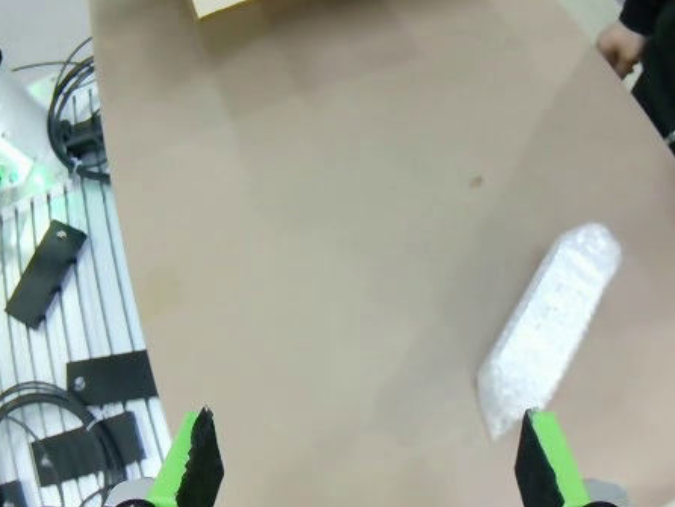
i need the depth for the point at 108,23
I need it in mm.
~674 millimetres
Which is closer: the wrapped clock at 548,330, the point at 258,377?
the wrapped clock at 548,330
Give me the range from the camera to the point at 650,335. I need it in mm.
~464 millimetres
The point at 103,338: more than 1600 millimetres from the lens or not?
no
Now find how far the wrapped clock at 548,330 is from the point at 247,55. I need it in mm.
~460 millimetres
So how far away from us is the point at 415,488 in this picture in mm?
~429 millimetres
